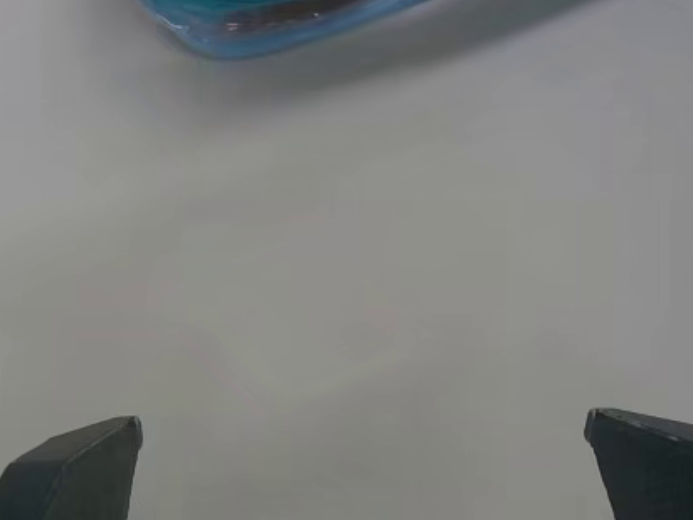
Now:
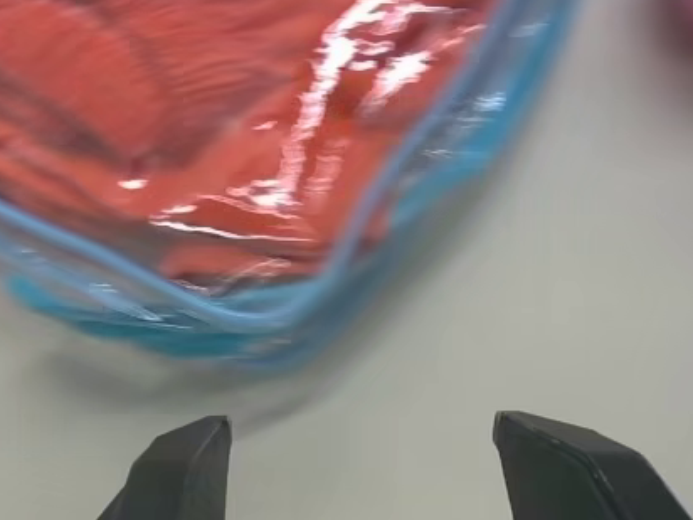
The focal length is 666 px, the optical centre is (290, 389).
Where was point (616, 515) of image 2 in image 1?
on the gripper
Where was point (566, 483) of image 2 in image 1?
on the gripper
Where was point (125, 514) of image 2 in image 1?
on the gripper
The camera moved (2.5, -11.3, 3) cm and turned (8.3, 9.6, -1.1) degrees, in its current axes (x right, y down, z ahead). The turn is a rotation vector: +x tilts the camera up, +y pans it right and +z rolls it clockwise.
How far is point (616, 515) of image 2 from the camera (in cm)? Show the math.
Same point in image 1: it moves with the camera, so can't triangulate
Depth: about 6.6 cm
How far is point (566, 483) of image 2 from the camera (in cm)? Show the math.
Same point in image 1: it moves with the camera, so can't triangulate
Depth: about 7.6 cm
